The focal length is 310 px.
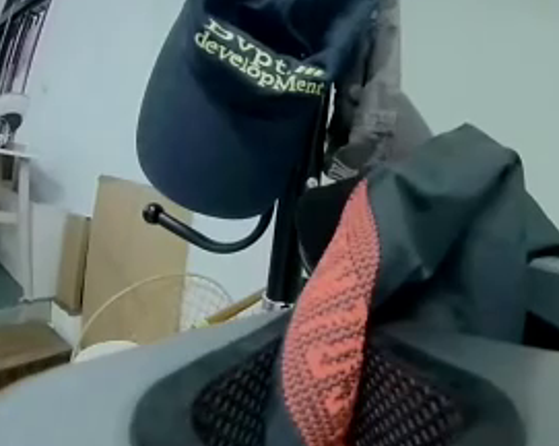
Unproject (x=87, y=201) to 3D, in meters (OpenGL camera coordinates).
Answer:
(-0.977, 0.079, -1.487)

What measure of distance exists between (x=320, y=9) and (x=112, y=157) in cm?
147.9

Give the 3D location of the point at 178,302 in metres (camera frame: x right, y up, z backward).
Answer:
(-0.388, -0.311, -1.203)

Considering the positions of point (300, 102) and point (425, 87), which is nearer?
point (300, 102)

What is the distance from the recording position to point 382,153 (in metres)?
0.23

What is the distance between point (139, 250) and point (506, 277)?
1373 millimetres

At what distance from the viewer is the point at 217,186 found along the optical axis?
0.664 feet

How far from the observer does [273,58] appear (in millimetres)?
175

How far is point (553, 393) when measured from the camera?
4.9 centimetres

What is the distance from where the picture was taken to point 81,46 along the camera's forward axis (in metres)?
1.58

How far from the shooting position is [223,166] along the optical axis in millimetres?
197

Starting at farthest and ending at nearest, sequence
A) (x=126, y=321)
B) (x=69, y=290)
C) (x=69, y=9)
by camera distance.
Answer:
1. (x=69, y=9)
2. (x=69, y=290)
3. (x=126, y=321)

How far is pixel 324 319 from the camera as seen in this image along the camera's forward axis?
0.255 feet

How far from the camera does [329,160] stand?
268mm

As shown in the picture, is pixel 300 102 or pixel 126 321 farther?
pixel 126 321

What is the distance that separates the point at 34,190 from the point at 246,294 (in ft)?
5.15

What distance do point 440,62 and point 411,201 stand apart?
42.90 inches

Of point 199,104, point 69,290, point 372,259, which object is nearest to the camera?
point 372,259

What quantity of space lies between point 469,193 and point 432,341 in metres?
0.05

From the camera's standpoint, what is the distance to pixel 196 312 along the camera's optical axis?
3.848ft

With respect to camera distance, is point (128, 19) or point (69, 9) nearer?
point (128, 19)

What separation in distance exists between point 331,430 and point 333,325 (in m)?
0.04

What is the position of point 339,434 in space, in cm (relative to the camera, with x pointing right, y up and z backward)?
(1.6, -6.5, -8.7)
